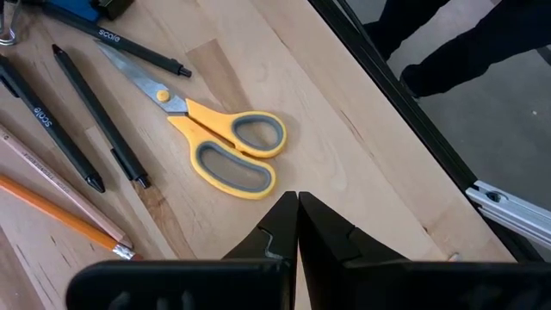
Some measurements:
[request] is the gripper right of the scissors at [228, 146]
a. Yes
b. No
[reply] a
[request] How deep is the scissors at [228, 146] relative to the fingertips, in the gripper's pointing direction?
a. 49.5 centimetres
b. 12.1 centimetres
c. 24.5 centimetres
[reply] b
